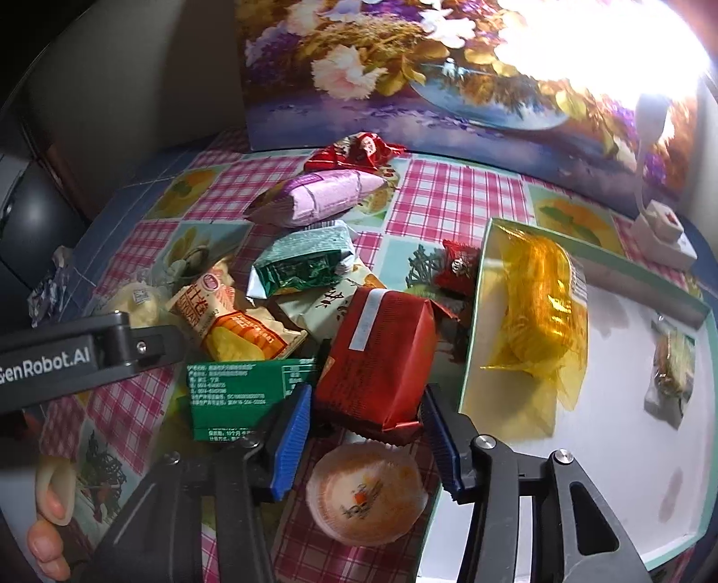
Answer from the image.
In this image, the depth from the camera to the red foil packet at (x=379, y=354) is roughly 110 millimeters.
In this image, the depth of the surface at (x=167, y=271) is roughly 226 millimeters.
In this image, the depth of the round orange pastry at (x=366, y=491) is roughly 95 millimeters.
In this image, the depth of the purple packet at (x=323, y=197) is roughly 176 millimeters.
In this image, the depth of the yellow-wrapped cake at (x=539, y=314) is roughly 118 millimeters.
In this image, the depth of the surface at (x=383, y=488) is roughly 95 millimeters.
